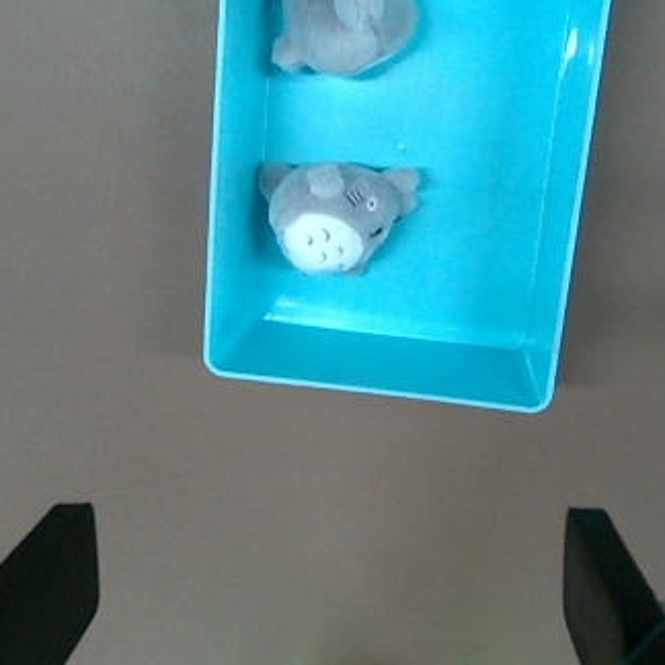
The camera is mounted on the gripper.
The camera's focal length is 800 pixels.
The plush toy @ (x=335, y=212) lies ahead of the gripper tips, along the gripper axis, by 40 cm.
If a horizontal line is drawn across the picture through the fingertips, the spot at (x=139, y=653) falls below it.
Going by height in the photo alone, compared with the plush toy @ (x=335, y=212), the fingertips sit lower.
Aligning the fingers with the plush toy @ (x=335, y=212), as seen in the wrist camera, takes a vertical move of 6 cm up.
